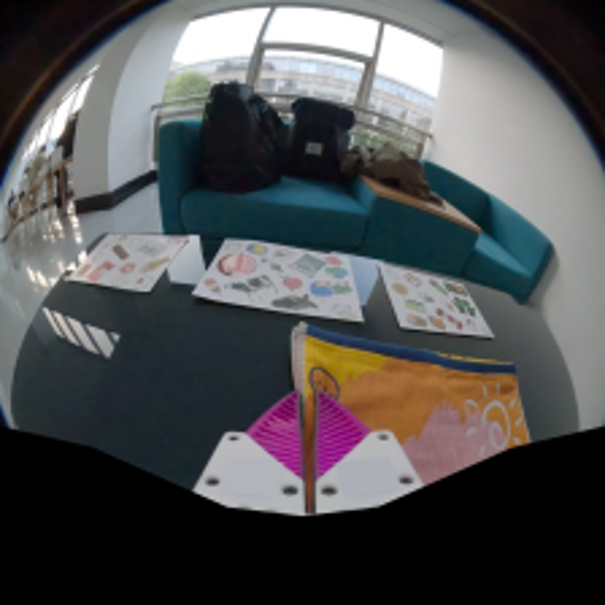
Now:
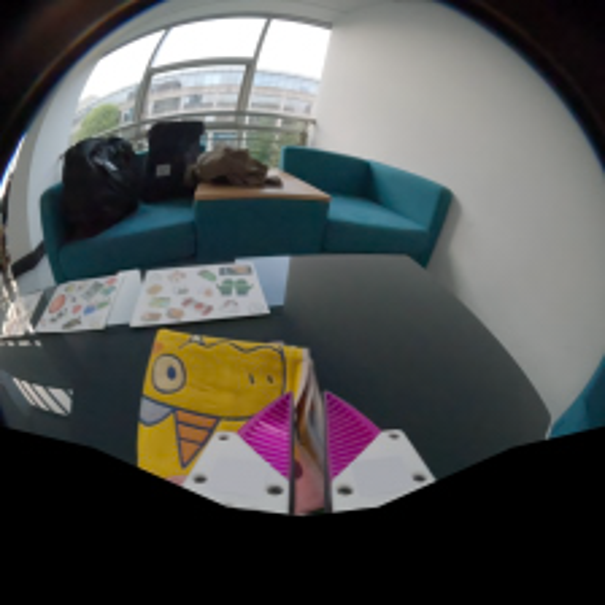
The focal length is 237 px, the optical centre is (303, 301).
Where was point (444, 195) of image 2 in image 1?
[549, 249]
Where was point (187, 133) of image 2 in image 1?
[340, 119]
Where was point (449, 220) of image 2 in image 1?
[548, 272]
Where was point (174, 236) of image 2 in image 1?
[345, 224]
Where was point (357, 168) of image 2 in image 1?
[479, 198]
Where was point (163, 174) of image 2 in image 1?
[313, 152]
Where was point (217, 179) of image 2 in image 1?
[388, 180]
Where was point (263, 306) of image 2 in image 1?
[488, 330]
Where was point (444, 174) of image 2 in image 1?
[550, 229]
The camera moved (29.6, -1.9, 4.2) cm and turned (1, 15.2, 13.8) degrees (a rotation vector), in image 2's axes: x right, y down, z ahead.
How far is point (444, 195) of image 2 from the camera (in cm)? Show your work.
In image 1: (549, 249)
Lens distortion: too large to triangulate
Depth ≈ 91.7 cm
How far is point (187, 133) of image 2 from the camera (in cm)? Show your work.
In image 1: (340, 119)
Lens distortion: too large to triangulate
Depth ≈ 80.2 cm
